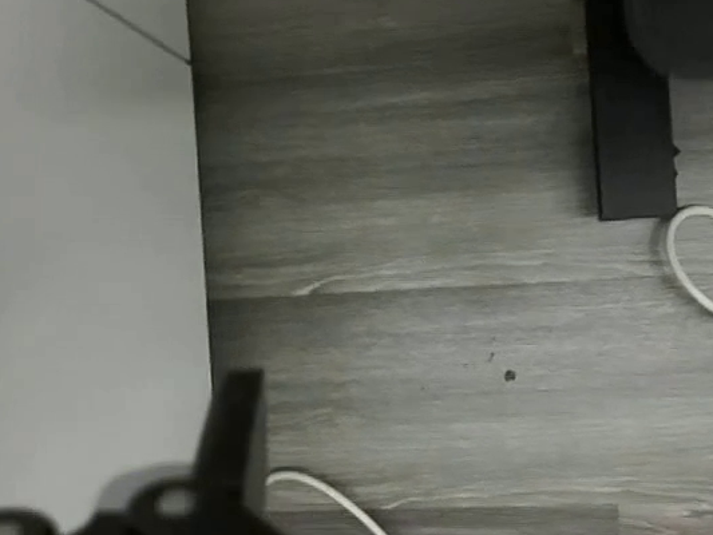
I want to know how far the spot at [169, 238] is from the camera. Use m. Around 0.882 metres.
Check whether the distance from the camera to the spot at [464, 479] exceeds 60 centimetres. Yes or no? yes
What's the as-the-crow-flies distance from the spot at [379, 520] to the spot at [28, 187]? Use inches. ~23.4 inches
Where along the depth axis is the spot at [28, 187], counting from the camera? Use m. The depth is 0.590 metres.
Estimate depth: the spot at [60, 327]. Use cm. It's 62.3 centimetres away.
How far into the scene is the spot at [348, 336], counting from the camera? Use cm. Somewhere near 103.4 centimetres.
